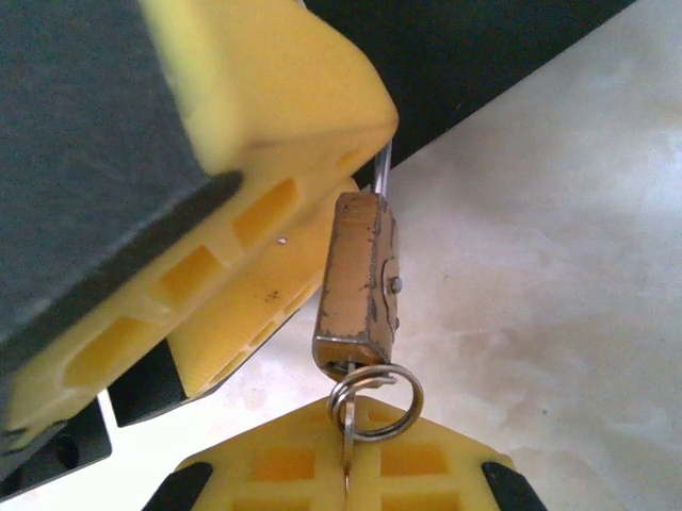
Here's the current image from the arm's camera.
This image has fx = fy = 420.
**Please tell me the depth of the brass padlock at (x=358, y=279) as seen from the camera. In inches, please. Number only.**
2.6

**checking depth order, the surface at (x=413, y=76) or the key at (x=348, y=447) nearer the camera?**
key at (x=348, y=447)

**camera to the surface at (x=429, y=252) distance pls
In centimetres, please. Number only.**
14.6

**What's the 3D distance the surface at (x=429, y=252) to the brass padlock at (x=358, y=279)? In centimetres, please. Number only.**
8.5

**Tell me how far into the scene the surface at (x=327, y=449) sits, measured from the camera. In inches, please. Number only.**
2.7

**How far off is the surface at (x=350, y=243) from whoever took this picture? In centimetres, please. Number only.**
7.1

